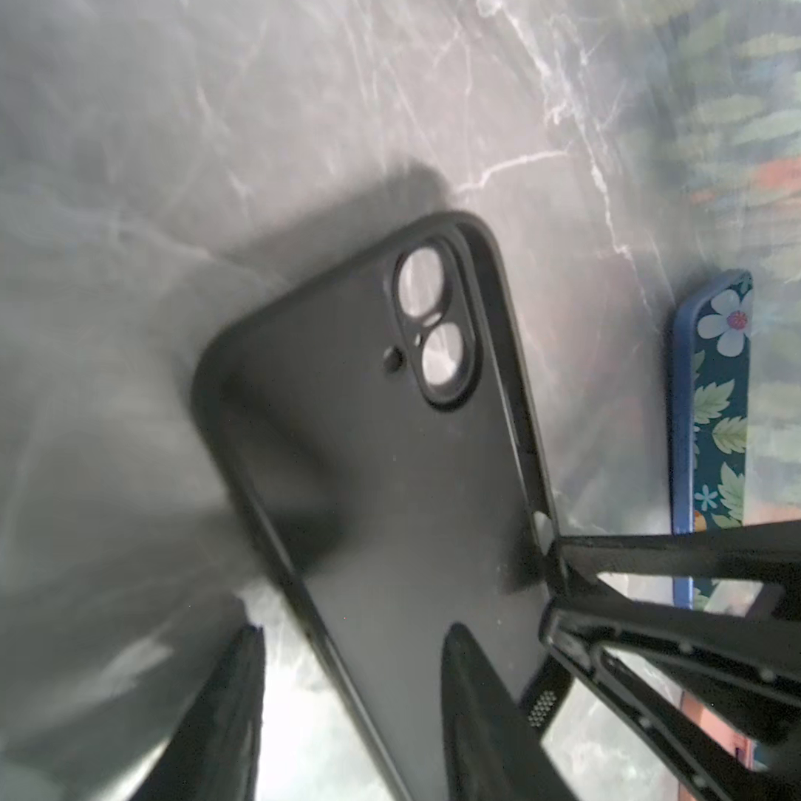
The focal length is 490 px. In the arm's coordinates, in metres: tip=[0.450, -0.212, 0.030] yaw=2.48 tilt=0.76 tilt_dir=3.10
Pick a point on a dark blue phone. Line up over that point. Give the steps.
Dark blue phone: pixel (712, 421)
Going straight down, the gripper lands at: (352, 658)
Error right in the picture ≈ 0.202 m
Error up in the picture ≈ 0.024 m
Picture right, in the arm's axes = (cos(yaw), sin(yaw)) = (cos(2.48), sin(2.48)) = (-0.789, 0.614)
Picture up, in the arm's axes = (-sin(yaw), cos(yaw)) = (-0.614, -0.789)
Move = error right · picture right + error up · picture up = 0.202 · (-0.789, 0.614) + 0.024 · (-0.614, -0.789) = (-0.174, 0.105) m
Goal = tip + move = (0.450, -0.212) + (-0.174, 0.105) = (0.276, -0.107) m
Length of the move = √((-0.174)² + 0.105²) = 0.203 m
Lined up before moving (within 0.02 m)? 0.203 ≥ 0.02, so no
